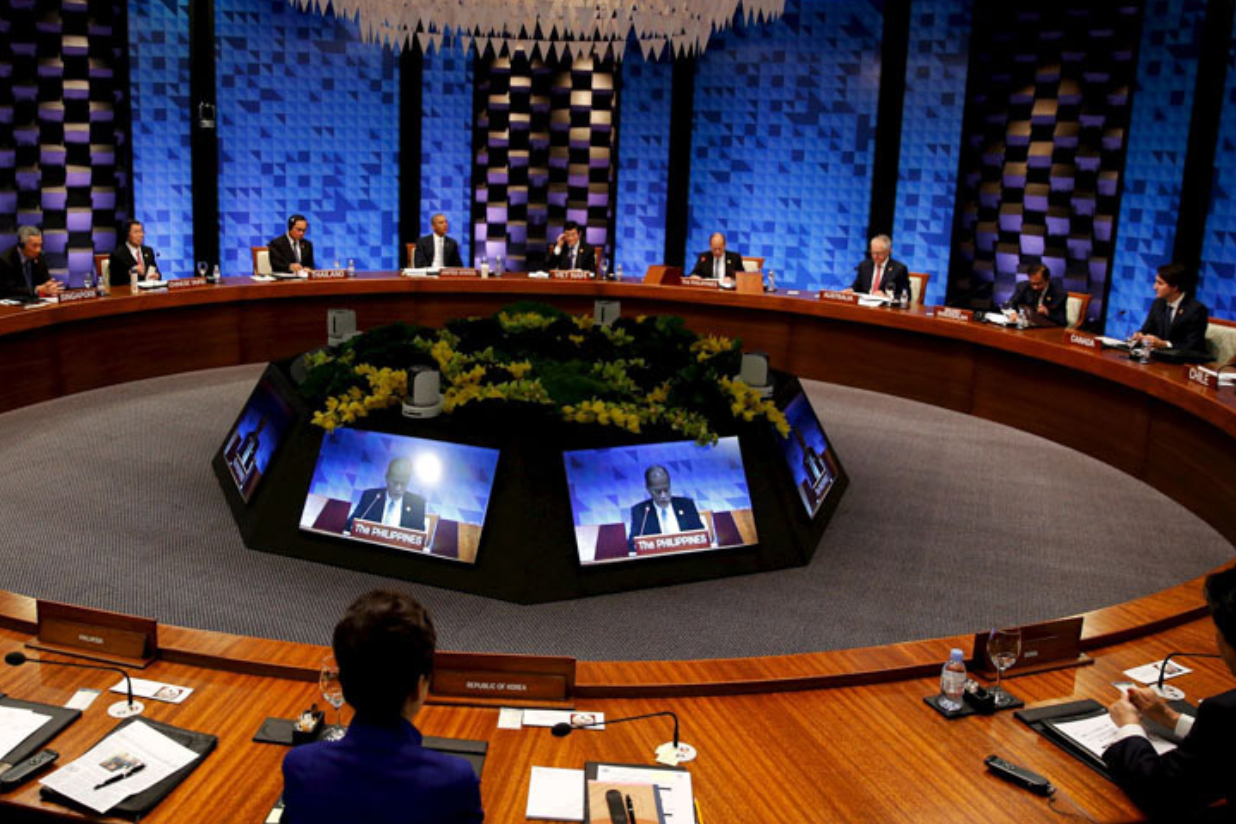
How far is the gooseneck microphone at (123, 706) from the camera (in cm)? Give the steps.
Edge pixels: (12, 651), (141, 714)
True size across the view ≈ 36.0 cm
Apparent size = √((141 - 12)² + (714 - 651)²) = 144 px
Focal length ≈ 1060 px
Depth = focal length · true size / apparent size = 1060 · 36.0 / 144 = 265.0 cm
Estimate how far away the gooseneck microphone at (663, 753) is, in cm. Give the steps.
Edge pixels: (554, 723), (693, 760)
True size across the view ≈ 34.4 cm
Apparent size = √((693 - 554)² + (760 - 723)²) = 144 px
Depth = focal length · true size / apparent size = 1060 · 34.4 / 144 = 253.2 cm
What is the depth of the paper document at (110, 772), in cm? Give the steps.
Edge pixels: (41, 786), (198, 753)
True size across the view ≈ 36.0 cm
Apparent size = √((198 - 41)² + (786 - 753)²) = 160 px
Depth = focal length · true size / apparent size = 1060 · 36.0 / 160 = 238.5 cm
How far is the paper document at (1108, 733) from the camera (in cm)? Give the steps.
Edge pixels: (1051, 724), (1176, 745)
True size across the view ≈ 31.2 cm
Apparent size = √((1176 - 1051)² + (745 - 724)²) = 127 px
Depth = focal length · true size / apparent size = 1060 · 31.2 / 127 = 260.4 cm
